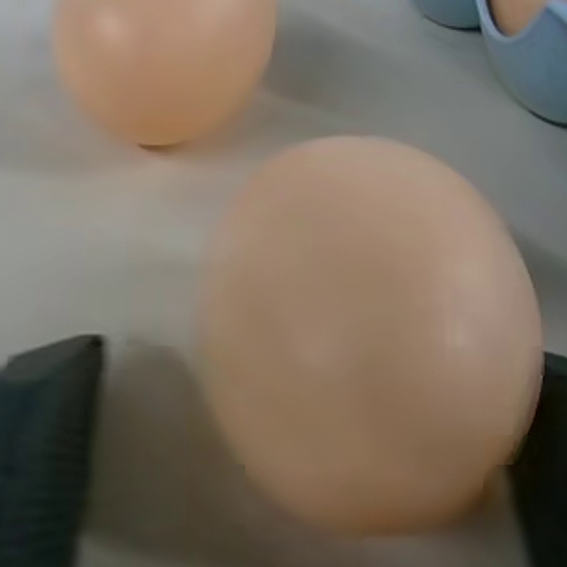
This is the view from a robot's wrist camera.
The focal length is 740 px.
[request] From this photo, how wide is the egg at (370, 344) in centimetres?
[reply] 3.9 cm
